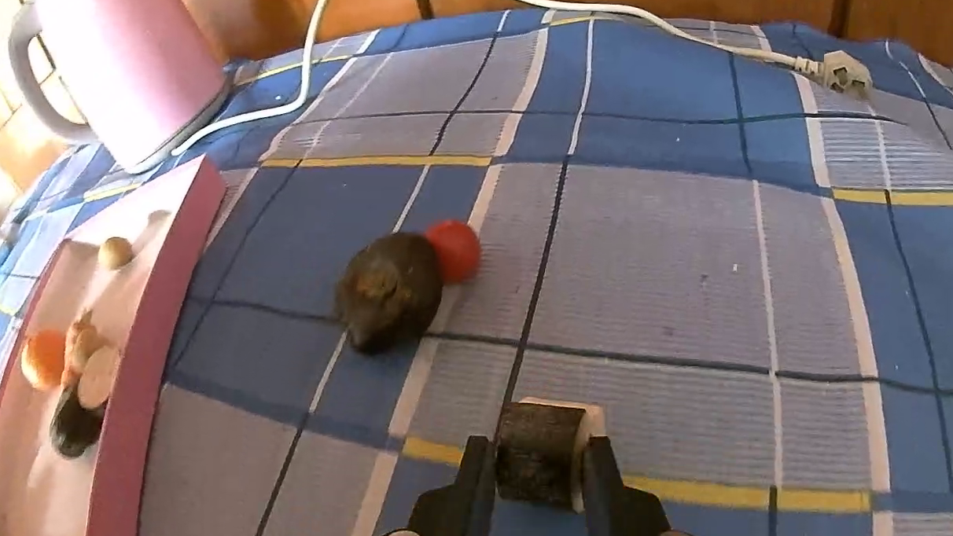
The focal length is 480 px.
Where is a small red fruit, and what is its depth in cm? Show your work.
Pixel: (454, 248)
Opposite edges: (444, 220), (470, 279)
Apparent span = √((470 − 444)² + (279 − 220)²) = 64 px
Physical span ≈ 2.6 cm
Depth = focal length × physical span ÷ apparent span = 480 × 2.6 ÷ 64 = 19.5 cm
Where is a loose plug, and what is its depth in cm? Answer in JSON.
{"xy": [842, 72], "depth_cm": 23.4}
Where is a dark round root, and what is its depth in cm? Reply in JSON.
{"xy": [389, 301], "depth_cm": 16.7}
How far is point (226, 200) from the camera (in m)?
0.26
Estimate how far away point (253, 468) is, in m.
0.16
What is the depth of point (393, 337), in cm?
17.0
